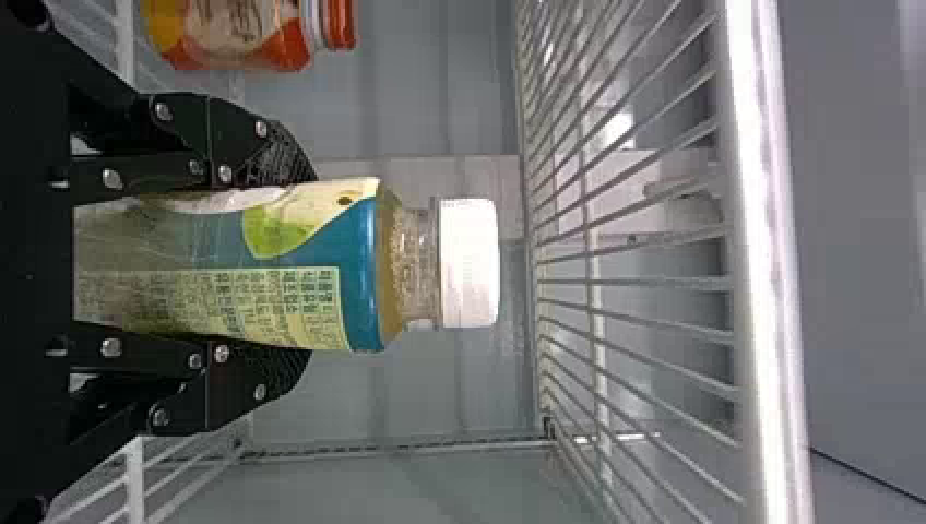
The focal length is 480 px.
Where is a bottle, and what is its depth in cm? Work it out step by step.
Location: (306, 267)
Edge pixels: (287, 188), (287, 346)
Size in the image = 346 - 188 = 158 px
Real size ≈ 4.5 cm
Depth = focal length · real size / size in the image = 480 · 4.5 / 158 = 13.7 cm
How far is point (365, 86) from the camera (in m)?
0.477
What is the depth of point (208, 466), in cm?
40.6
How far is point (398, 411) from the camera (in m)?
0.475
